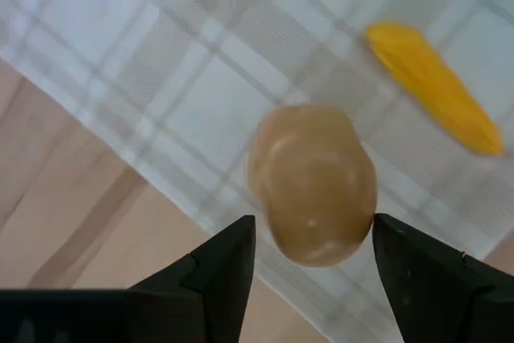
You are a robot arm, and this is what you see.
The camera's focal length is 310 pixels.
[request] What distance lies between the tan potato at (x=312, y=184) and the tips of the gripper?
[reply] 2.1 centimetres.
